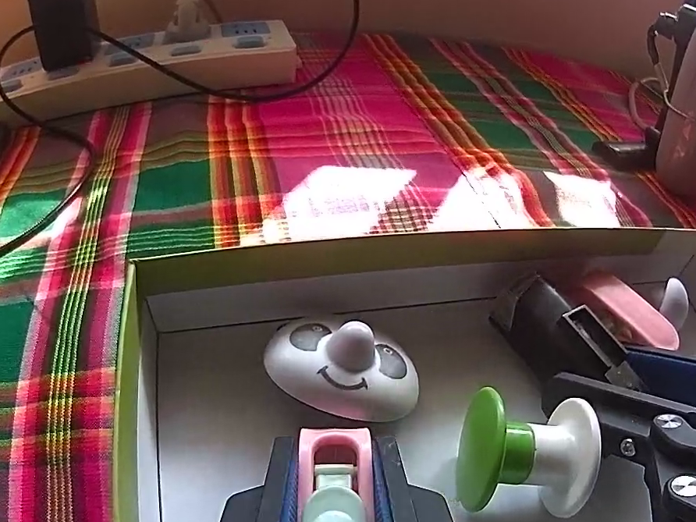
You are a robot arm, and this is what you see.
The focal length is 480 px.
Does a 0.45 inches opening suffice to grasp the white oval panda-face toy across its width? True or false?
False
